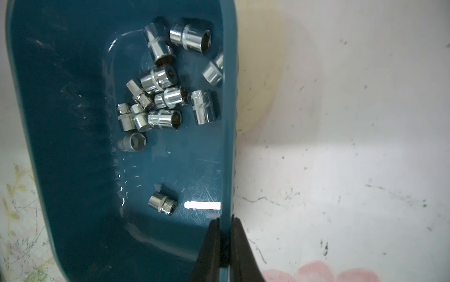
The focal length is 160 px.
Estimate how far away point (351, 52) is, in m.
0.110
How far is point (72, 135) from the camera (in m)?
0.144
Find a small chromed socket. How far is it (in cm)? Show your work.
Position in the image: (188, 36)
Opposite edges: (169, 31), (210, 43)
Apparent size = sqrt((210 - 169)^2 + (43 - 31)^2) = 43 px
Actual size: about 3.3 cm
Distance = focal length * actual size / apparent size = 160 * 3.3 / 43 = 12.3 cm
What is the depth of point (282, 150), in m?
0.135
